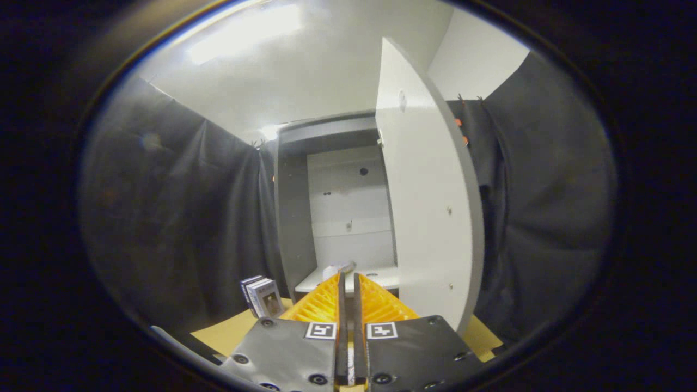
Ranking pixel column 236, row 224 and pixel column 339, row 122 by depth, the farther comes out as pixel column 236, row 224.
The distance from the camera to pixel column 339, row 185 is 79.1 cm.
Pixel column 337, row 187 sits 79.0 cm from the camera.
Pixel column 386, row 262 appears at a camera distance of 73.6 cm.
The range from the camera to pixel column 335, row 169 is 80.0 cm.
Pixel column 386, row 262 lies at a distance from pixel column 237, row 152 of about 107.6 cm.
The estimated distance from pixel column 236, row 224 to pixel column 337, row 187 is 63.5 cm.
